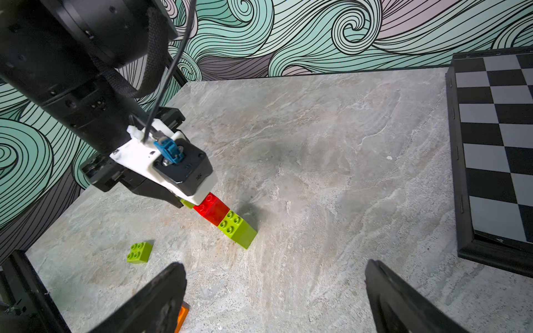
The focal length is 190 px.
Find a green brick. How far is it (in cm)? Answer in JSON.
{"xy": [234, 226], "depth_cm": 28.7}
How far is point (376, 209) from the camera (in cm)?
28.1
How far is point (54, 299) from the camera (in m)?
0.38
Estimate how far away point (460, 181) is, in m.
0.24
